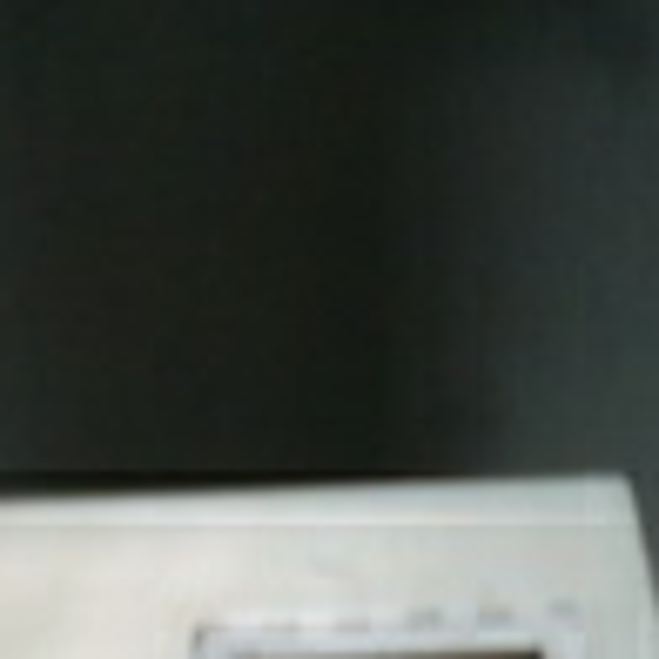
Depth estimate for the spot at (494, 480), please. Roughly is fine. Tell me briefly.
Maybe 5in.

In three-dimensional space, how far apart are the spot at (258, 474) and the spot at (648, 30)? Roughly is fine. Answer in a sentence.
The distance is about 2in.

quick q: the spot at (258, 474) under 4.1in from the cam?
no

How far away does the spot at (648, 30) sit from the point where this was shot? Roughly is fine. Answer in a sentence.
The camera is 5in from the spot at (648, 30).

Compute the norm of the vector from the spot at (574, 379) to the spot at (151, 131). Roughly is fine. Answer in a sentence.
My estimate is 2in.

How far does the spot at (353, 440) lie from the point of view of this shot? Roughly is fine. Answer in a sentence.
It's 5in away.

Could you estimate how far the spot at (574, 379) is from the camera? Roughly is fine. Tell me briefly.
Approximately 5in.

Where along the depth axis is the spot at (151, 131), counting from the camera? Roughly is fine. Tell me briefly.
5in or so.

